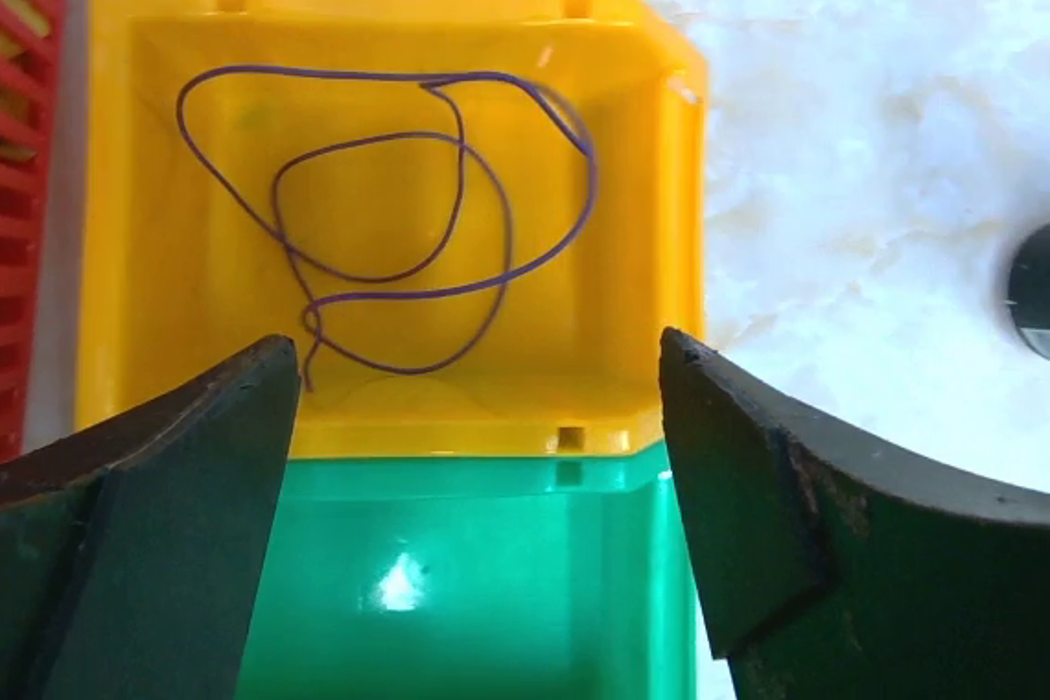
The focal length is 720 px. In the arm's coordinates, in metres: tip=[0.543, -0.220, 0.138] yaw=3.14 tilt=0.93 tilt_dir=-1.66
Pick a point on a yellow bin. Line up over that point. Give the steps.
Yellow bin: pixel (122, 185)
Spot straight below the gripper: (442, 328)
Gap right in the image ≈ -0.083 m
Gap up in the image ≈ 0.040 m
Image right, in the arm's axes = (cos(yaw), sin(yaw)) = (cos(3.14), sin(3.14)) = (-1.000, 0.002)
Image up, in the arm's axes = (-sin(yaw), cos(yaw)) = (-0.002, -1.000)
Move = gap right × image right + gap up × image up = -0.083 × (-1.000, 0.002) + 0.040 × (-0.002, -1.000) = (0.083, -0.040) m
Target = tip + move = (0.543, -0.220) + (0.083, -0.040) = (0.626, -0.260) m
Distance to move = √(0.083² + (-0.040)²) = 0.092 m
Lined up before moving (within 0.02 m)? 0.092 ≥ 0.02, so no
